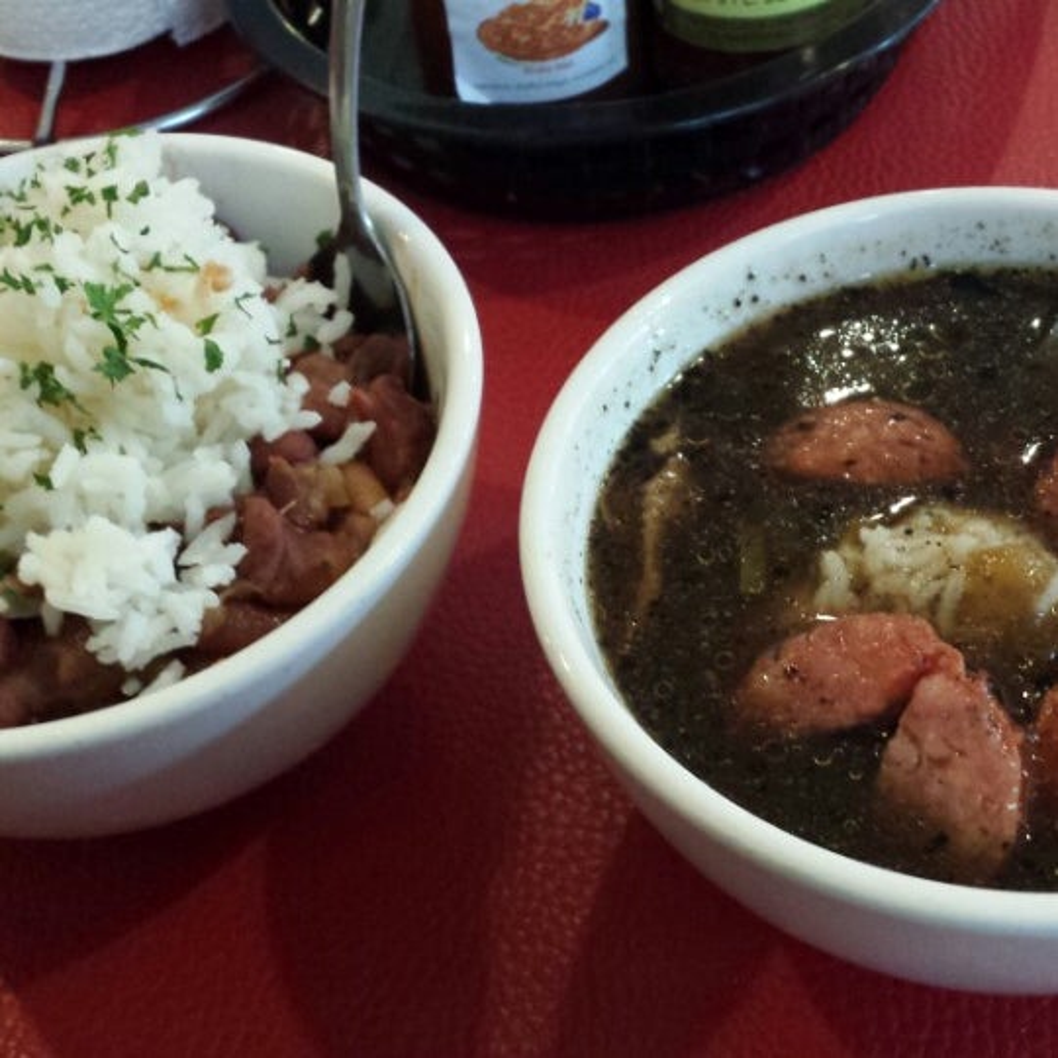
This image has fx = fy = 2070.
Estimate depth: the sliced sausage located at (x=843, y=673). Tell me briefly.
Roughly 35.5 centimeters.
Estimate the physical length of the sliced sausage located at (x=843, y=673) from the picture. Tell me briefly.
close to 3.8 centimeters
